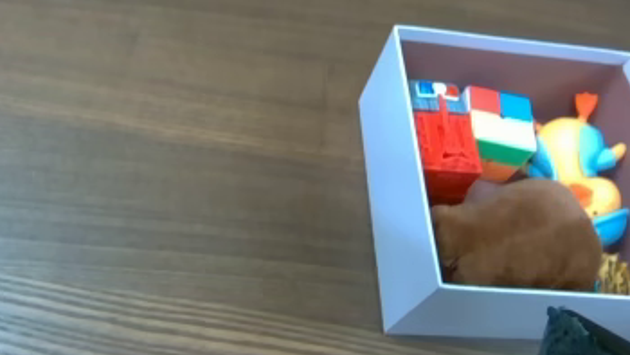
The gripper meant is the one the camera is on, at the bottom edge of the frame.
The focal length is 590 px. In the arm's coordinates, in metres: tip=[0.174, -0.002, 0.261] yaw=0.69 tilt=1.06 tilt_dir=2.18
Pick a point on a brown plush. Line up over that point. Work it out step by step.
Brown plush: at (517, 238)
Where the gripper would land: below the picture
Error right in the picture ≈ 0.186 m
Error up in the picture ≈ 0.120 m
Picture right, in the arm's axes = (cos(yaw), sin(yaw)) = (cos(0.69), sin(0.69)) = (0.771, 0.637)
Picture up, in the arm's axes = (-sin(yaw), cos(yaw)) = (-0.637, 0.771)
Move = error right × picture right + error up × picture up = 0.186 × (0.771, 0.637) + 0.120 × (-0.637, 0.771) = (0.067, 0.211) m
New position = tip + move = (0.174, -0.002) + (0.067, 0.211) = (0.241, 0.209) m
Length of the move = √(0.067² + 0.211²) = 0.221 m
Lined up before the move (within 0.02 m)? 0.221 ≥ 0.02, so no
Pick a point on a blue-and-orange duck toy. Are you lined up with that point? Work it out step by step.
Blue-and-orange duck toy: at (573, 157)
Where the gripper would land: below the picture
Error right in the picture ≈ 0.268 m
Error up in the picture ≈ 0.203 m
Picture right, in the arm's axes = (cos(yaw), sin(yaw)) = (cos(0.69), sin(0.69)) = (0.771, 0.637)
Picture up, in the arm's axes = (-sin(yaw), cos(yaw)) = (-0.637, 0.771)
Move = error right × picture right + error up × picture up = 0.268 × (0.771, 0.637) + 0.203 × (-0.637, 0.771) = (0.077, 0.327) m
New position = tip + move = (0.174, -0.002) + (0.077, 0.327) = (0.251, 0.325) m
Length of the move = √(0.077² + 0.327²) = 0.336 m
Lined up (within 0.02 m)? 0.336 ≥ 0.02, so no
